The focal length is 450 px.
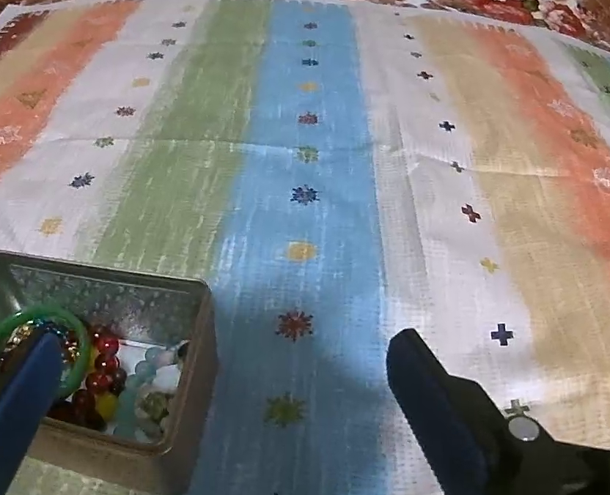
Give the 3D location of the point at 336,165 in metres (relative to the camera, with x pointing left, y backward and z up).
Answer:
(-0.028, -0.385, 0.071)

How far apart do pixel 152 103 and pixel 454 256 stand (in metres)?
0.34

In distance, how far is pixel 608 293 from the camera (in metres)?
0.30

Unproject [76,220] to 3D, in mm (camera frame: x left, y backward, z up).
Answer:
(177, -318, 20)

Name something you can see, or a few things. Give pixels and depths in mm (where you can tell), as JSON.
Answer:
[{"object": "bangle", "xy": [18, 322]}, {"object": "striped cloth", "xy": [373, 182], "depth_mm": 371}]

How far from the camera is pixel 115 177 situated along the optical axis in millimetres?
357

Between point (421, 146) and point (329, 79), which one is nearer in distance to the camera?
point (421, 146)

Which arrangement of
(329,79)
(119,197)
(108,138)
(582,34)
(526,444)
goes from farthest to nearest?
(582,34) > (329,79) > (108,138) > (119,197) > (526,444)

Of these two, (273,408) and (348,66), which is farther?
(348,66)

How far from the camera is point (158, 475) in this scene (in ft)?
0.56

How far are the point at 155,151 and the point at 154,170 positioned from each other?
0.091ft

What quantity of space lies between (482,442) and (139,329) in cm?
21.7

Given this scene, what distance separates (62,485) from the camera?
0.620 feet

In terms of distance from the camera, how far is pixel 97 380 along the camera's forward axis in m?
0.23

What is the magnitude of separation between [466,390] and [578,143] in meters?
0.48

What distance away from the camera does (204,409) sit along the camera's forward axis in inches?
8.69

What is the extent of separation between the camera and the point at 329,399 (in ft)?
0.80

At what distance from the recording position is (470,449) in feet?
0.25
